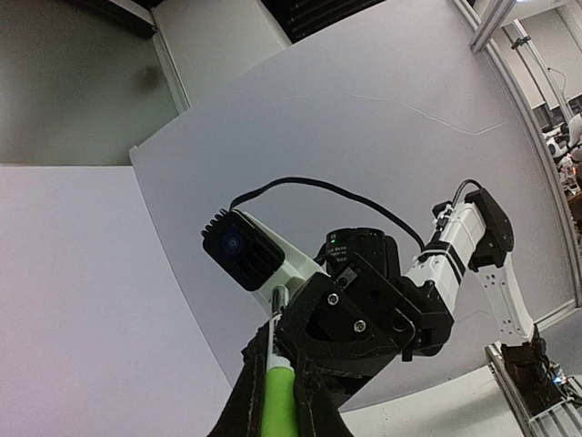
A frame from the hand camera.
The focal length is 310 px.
1. Which sits in front relative to the camera, the point at column 248, row 86 or the green marker cap near column 277, row 401? Answer in a sentence.
Of the green marker cap near column 277, row 401 and the point at column 248, row 86, the one nearer the lens is the green marker cap near column 277, row 401.
2. If I'm looking through this camera, how far away is the point at column 346, row 329? I need it in centimetres. Answer in a sentence.
The depth of the point at column 346, row 329 is 15.2 cm.
3. Quick one: depth of the point at column 245, row 76? I need it in centimetres. Answer in a sentence.
In camera coordinates, the point at column 245, row 76 has a depth of 77.0 cm.
4. Judging from the image, how far is the point at column 132, row 321 from the point at column 248, row 86? I need it in centimetres. Answer in a sentence.
A straight line from the point at column 132, row 321 to the point at column 248, row 86 would be 67.5 cm long.
5. Please tell me whether the point at column 234, row 217 or the point at column 132, row 321 is farther from the camera. Answer in a sentence.
Out of the point at column 234, row 217 and the point at column 132, row 321, the one further from the camera is the point at column 132, row 321.
